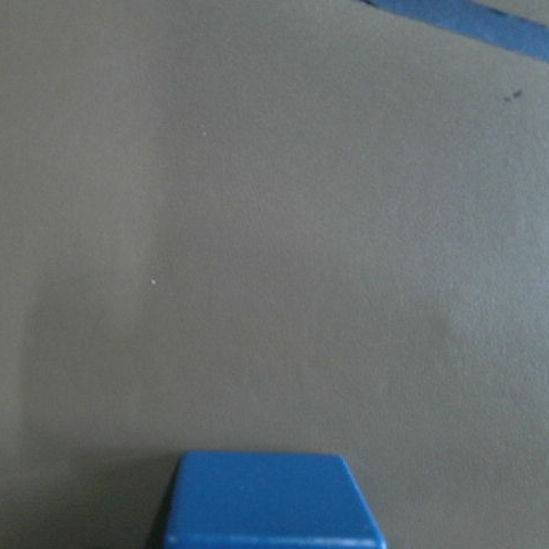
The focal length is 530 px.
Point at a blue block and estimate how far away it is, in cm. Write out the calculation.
Position in the image: (237, 500)
Edges: (173, 500), (364, 500)
Size in pixels = 364 - 173 = 191 px
Real size ~ 4.9 cm
Depth = focal length * real size / size in pixels = 530 * 4.9 / 191 = 13.6 cm
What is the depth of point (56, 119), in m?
0.16
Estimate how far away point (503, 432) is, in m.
0.17
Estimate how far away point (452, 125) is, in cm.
16.2
